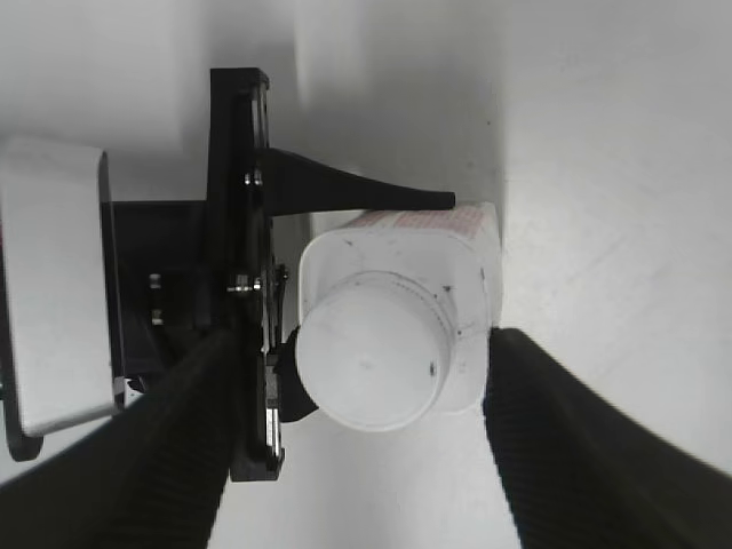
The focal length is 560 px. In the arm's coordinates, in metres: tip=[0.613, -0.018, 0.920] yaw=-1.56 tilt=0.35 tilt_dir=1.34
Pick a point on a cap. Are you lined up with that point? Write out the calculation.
Cap: pixel (368, 357)
Going straight down, the gripper lands at: (381, 341)
Error right in the image ≈ -0.002 m
Error up in the image ≈ -0.004 m
Image right, in the arm's axes = (cos(yaw), sin(yaw)) = (cos(-1.56), sin(-1.56)) = (0.011, -1.000)
Image up, in the arm's axes = (-sin(yaw), cos(yaw)) = (1.000, 0.011)
Move = error right × image right + error up × image up = -0.002 × (0.011, -1.000) + (-0.004) × (1.000, 0.011) = (-0.004, 0.002) m
New position = tip + move = (0.613, -0.018) + (-0.004, 0.002) = (0.609, -0.016) m
Length of the move = √((-0.004)² + 0.002²) = 0.004 m
Lined up (within 0.02 m)? 0.004 < 0.02, so yes
